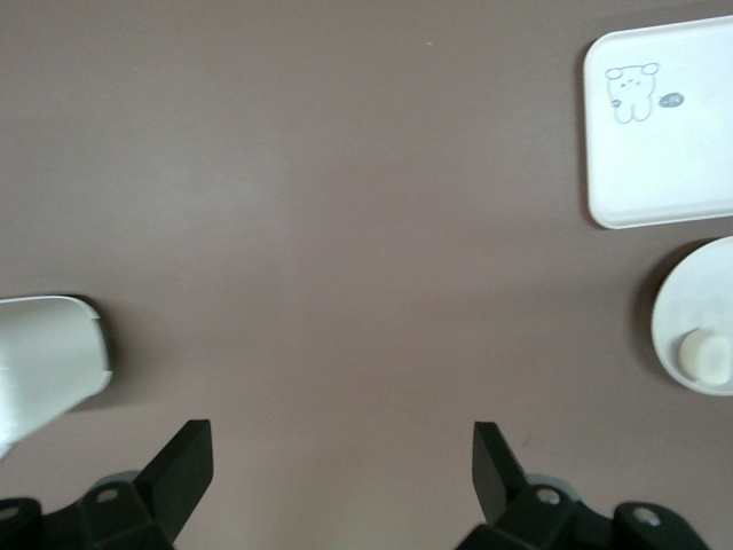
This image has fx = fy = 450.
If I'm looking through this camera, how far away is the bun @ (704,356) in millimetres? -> 524
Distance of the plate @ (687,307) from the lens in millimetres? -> 550
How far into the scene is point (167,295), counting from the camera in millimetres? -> 565
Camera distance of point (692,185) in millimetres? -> 526
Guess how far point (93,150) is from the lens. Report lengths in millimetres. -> 535
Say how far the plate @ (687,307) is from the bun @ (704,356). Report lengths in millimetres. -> 63
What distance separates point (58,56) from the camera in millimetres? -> 517
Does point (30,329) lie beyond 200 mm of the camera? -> Yes
